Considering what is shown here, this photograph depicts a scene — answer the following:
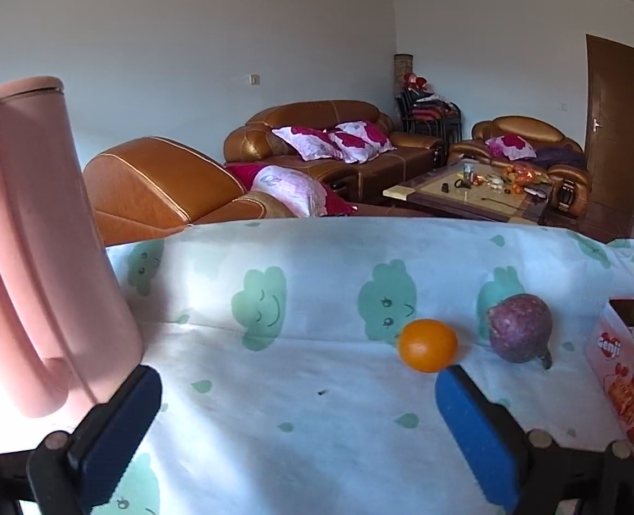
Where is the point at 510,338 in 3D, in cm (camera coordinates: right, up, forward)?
(12.9, -5.2, 19.2)

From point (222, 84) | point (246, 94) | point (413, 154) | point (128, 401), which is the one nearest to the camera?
point (128, 401)

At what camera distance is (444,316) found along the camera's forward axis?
0.239m

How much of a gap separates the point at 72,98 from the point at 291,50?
77.42 inches

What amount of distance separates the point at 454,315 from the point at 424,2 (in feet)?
16.050

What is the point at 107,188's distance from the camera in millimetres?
1149

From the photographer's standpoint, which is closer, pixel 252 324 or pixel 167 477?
pixel 167 477

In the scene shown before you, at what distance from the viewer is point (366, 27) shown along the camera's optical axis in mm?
3354

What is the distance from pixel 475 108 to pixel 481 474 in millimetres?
4548

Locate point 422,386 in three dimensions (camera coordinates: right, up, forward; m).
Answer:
(0.069, -0.082, 0.198)

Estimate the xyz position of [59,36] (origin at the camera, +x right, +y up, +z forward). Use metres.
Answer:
(-1.514, 1.377, 1.230)

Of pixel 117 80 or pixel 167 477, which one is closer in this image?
pixel 167 477

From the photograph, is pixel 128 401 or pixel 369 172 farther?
pixel 369 172

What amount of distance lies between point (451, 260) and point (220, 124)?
253.5cm

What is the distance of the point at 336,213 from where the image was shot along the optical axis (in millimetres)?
1450

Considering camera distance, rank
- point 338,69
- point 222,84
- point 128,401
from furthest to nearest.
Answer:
point 338,69, point 222,84, point 128,401

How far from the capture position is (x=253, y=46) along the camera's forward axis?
2.374 meters

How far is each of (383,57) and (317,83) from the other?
1412 millimetres

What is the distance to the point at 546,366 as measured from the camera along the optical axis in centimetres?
19.6

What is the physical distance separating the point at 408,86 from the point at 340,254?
4183 millimetres

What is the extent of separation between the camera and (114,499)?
0.392 feet

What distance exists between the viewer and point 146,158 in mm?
1023

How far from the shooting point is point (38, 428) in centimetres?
14.6
